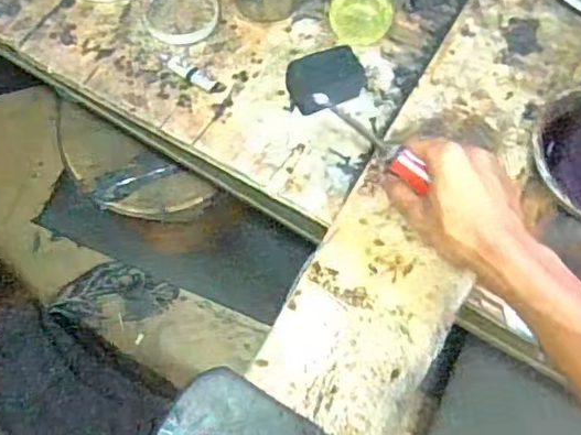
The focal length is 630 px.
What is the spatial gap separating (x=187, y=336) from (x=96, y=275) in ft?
0.80

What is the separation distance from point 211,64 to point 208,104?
0.05 meters

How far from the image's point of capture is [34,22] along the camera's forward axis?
2.149 ft

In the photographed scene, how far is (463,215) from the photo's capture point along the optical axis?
1.559 ft

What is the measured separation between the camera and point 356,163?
614 mm

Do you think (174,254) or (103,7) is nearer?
(103,7)

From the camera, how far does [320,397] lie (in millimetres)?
516

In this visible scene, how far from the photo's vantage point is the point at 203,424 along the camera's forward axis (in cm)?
48.8

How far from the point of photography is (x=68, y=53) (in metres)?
0.64

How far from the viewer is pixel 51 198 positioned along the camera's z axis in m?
1.45

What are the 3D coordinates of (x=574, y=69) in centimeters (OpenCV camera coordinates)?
(28.1, -14.8, 65.0)

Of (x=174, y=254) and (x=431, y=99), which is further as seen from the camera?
(x=174, y=254)

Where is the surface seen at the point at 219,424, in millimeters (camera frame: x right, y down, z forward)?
(-55, 159, 489)

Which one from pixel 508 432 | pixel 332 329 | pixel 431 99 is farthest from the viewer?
pixel 508 432

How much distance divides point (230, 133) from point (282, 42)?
12.6cm

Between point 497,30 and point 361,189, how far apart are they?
0.24 metres

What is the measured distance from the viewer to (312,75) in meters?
0.62

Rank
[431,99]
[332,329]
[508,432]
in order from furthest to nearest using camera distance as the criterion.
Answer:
[508,432]
[431,99]
[332,329]

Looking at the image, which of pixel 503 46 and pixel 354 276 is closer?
pixel 354 276

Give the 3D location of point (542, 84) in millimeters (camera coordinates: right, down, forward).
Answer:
(245, -131, 636)

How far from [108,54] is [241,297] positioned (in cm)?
84.1

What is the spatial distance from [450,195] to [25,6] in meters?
0.50

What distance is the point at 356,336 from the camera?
534 millimetres
